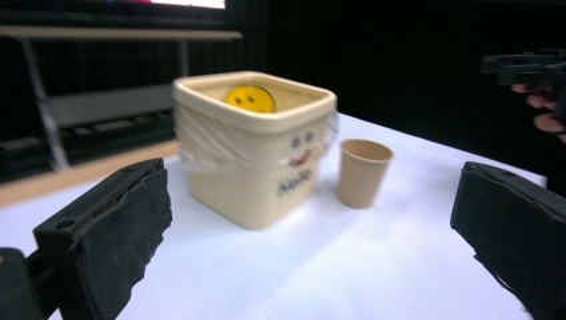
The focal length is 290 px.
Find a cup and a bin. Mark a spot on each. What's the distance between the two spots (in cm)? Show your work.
Cup: pixel (357, 186), depth ≈ 39.0 cm
Bin: pixel (252, 151), depth ≈ 29.7 cm
Gap in the image plane ≈ 13.7 cm
Depth gap = 39.0 − 29.7 = 9.3 cm
Total distance = √(gap in the image plane² + depth gap²) = √(13.7² + 9.3²) = 16.6 cm
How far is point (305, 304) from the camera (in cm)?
26.5
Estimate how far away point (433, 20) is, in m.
1.073
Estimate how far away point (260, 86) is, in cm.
45.0
